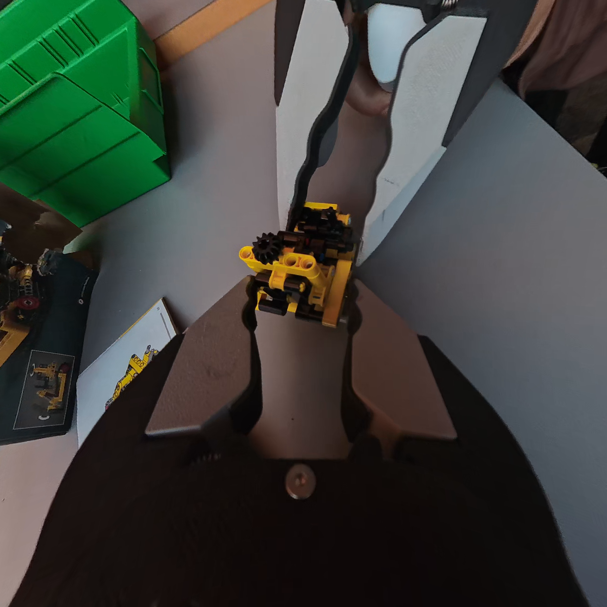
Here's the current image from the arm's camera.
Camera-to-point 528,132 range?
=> Approx. 165 mm.
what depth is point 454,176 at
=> Approx. 171 mm.
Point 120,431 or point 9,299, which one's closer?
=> Point 120,431.
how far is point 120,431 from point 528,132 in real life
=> Approx. 259 mm.
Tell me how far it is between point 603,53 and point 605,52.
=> Approx. 1 mm.
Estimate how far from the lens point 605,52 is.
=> Approx. 153 mm.
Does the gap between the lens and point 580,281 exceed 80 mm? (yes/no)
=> Yes.
